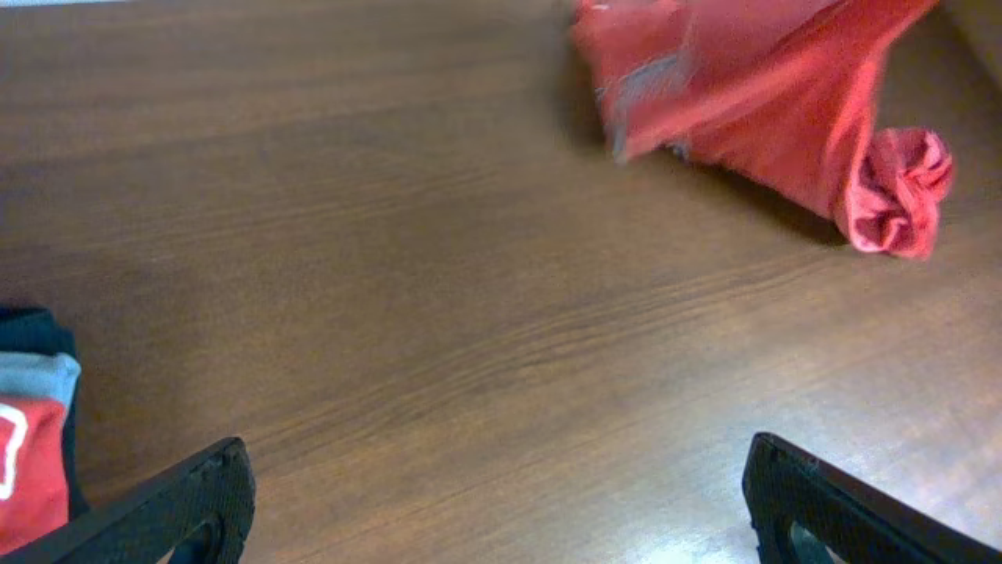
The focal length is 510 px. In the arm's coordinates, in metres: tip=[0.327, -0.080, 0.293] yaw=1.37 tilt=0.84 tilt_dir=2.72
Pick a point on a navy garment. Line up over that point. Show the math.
Navy garment: pixel (33, 336)
Where the gripper would land: (400, 471)
Offset right in the picture: about -0.235 m
Offset up in the picture: about 0.076 m
Picture right, in the arm's axes = (cos(yaw), sin(yaw)) = (cos(1.37), sin(1.37)) = (0.199, 0.980)
Picture up, in the arm's axes = (-sin(yaw), cos(yaw)) = (-0.980, 0.199)
Move = offset right * picture right + offset up * picture up = -0.235 * (0.199, 0.980) + 0.076 * (-0.980, 0.199) = (-0.121, -0.215) m
Target = tip + move = (0.327, -0.080) + (-0.121, -0.215) = (0.206, -0.295) m
Length of the move = sqrt((-0.121)^2 + (-0.215)^2) = 0.247 m
Lined up to begin with (within 0.02 m)? 0.247 >= 0.02, so no
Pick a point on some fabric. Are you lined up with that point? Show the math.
Fabric: pixel (736, 79)
Where the gripper would land: (400, 471)
Offset right in the picture: about 0.254 m
Offset up in the picture: about 0.318 m
Picture right, in the arm's axes = (cos(yaw), sin(yaw)) = (cos(1.37), sin(1.37)) = (0.199, 0.980)
Picture up, in the arm's axes = (-sin(yaw), cos(yaw)) = (-0.980, 0.199)
Move = offset right * picture right + offset up * picture up = 0.254 * (0.199, 0.980) + 0.318 * (-0.980, 0.199) = (-0.261, 0.312) m
Target = tip + move = (0.327, -0.080) + (-0.261, 0.312) = (0.066, 0.232) m
Length of the move = sqrt((-0.261)^2 + 0.312^2) = 0.407 m
Lined up (within 0.02 m)? 0.407 >= 0.02, so no
